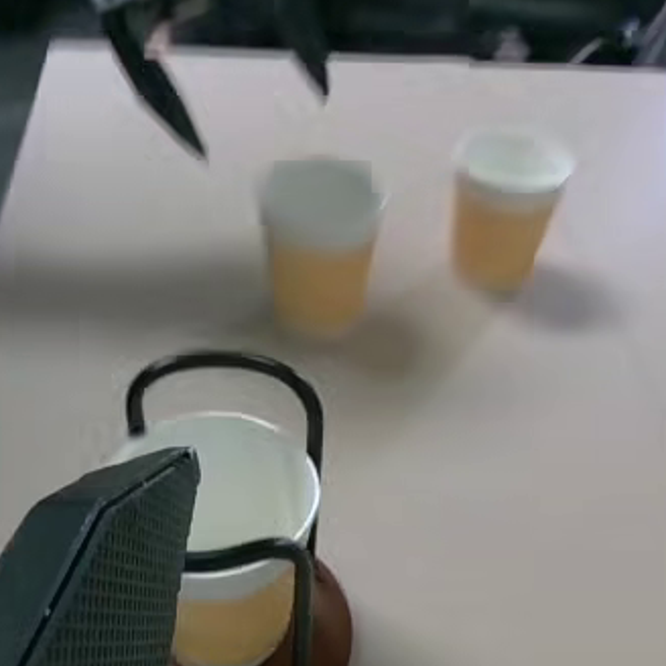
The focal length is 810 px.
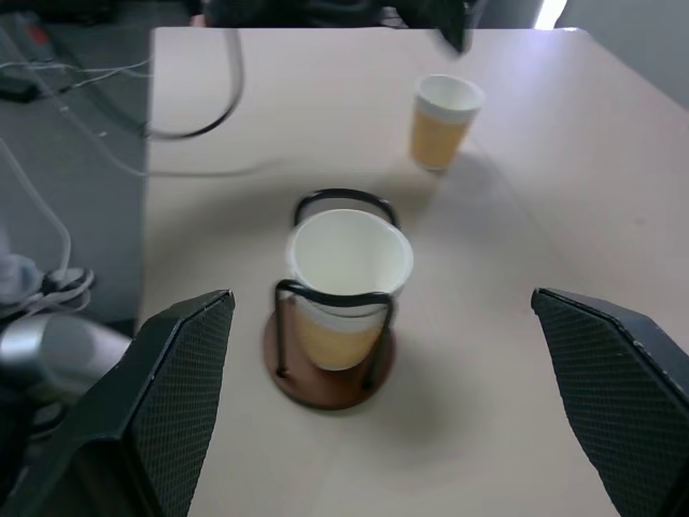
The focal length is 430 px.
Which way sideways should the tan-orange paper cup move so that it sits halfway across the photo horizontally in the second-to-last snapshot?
left
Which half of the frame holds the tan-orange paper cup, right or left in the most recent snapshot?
right
